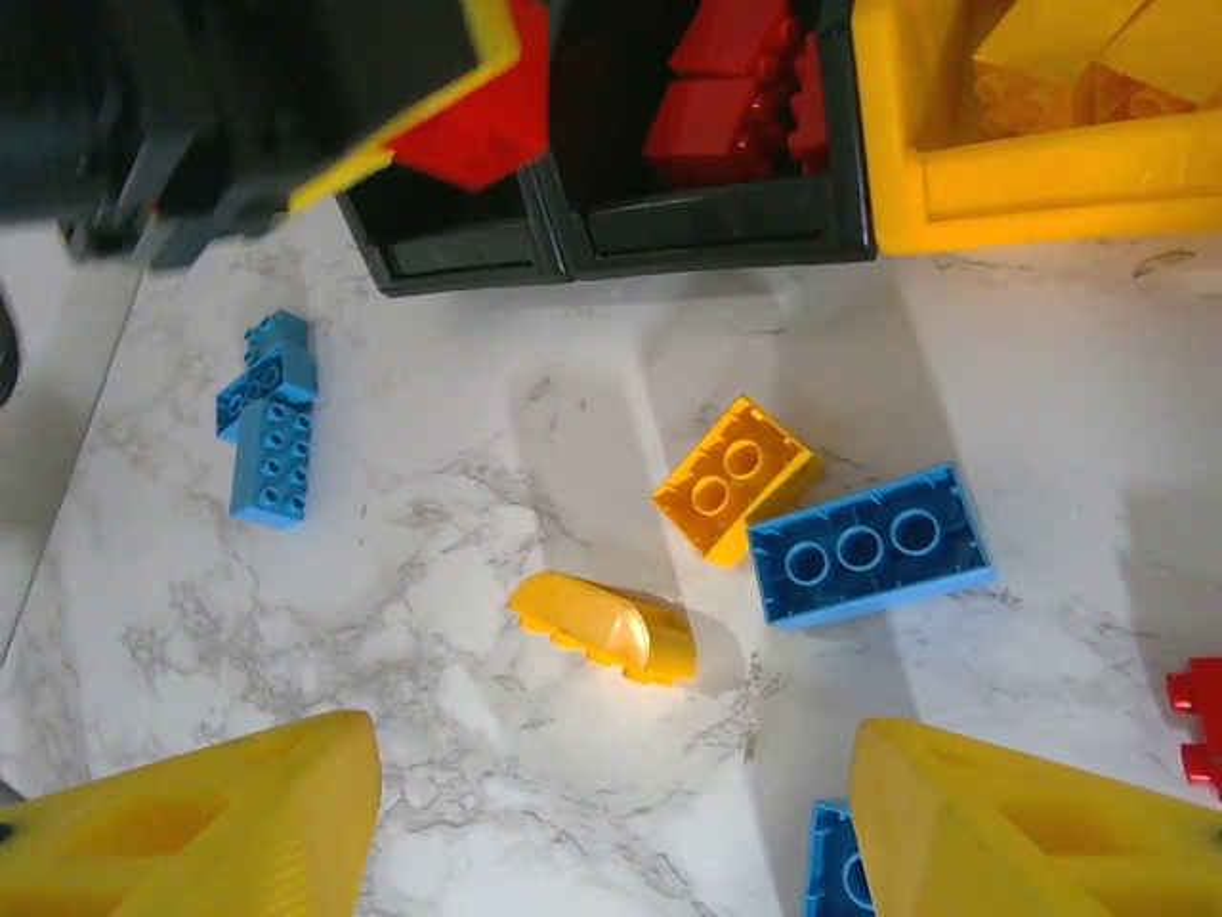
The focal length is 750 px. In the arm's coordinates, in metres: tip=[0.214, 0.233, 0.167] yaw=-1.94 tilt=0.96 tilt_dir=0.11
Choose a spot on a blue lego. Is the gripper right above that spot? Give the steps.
Blue lego: at (898, 543)
Where the gripper would land: (915, 762)
Gap right in the image ≈ 0.009 m (measured parallel to the ground, though from here the point appears left of the landing spot)
Gap up in the image ≈ 0.058 m
Image right, in the arm's axes = (cos(yaw), sin(yaw)) = (cos(-1.94), sin(-1.94)) = (-0.361, -0.933)
Image up, in the arm's axes = (-sin(yaw), cos(yaw)) = (0.933, -0.361)
Move = gap right × image right + gap up × image up = 0.009 × (-0.361, -0.933) + 0.058 × (0.933, -0.361) = (0.051, -0.029) m
Target = tip + move = (0.214, 0.233) + (0.051, -0.029) = (0.265, 0.204) m
Distance to move = √(0.051² + (-0.029)²) = 0.059 m
Lined up (within 0.02 m)? 0.059 ≥ 0.02, so no
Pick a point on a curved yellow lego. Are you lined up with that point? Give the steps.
Curved yellow lego: at (631, 631)
Where the gripper would land: (915, 762)
Gap right in the image ≈ -0.073 m
Gap up in the image ≈ 0.039 m
Image right, in the arm's axes = (cos(yaw), sin(yaw)) = (cos(-1.94), sin(-1.94)) = (-0.361, -0.933)
Image up, in the arm's axes = (-sin(yaw), cos(yaw)) = (0.933, -0.361)
Move = gap right × image right + gap up × image up = -0.073 × (-0.361, -0.933) + 0.039 × (0.933, -0.361) = (0.063, 0.054) m
Target = tip + move = (0.214, 0.233) + (0.063, 0.054) = (0.277, 0.287) m
Distance to move = √(0.063² + 0.054²) = 0.083 m
Lined up (within 0.02 m)? 0.083 ≥ 0.02, so no
